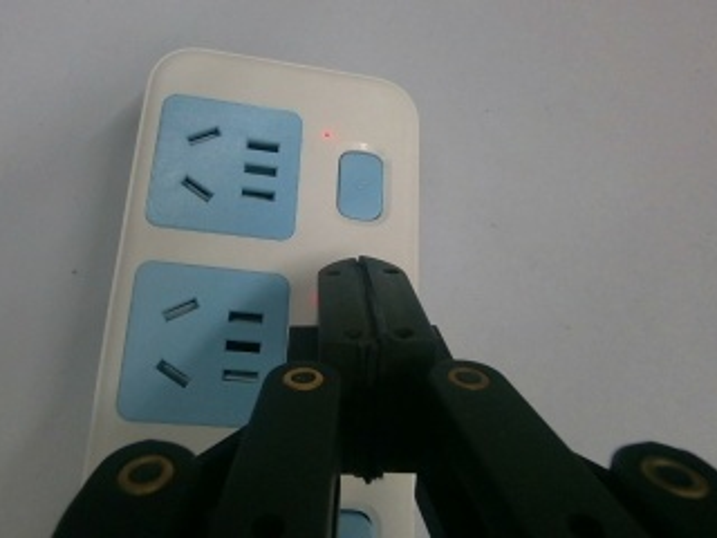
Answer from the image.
Which of pixel (341, 339) and the white power strip at (175, 236) is at the greater distance from the camera? Reply in plain English.
Answer: My answer is the white power strip at (175, 236).
At which pixel can you see a blue switch, and how far away, in centimetres?
Answer: (361, 187), 12.5cm
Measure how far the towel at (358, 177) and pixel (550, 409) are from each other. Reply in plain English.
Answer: I can't find the towel in this picture.
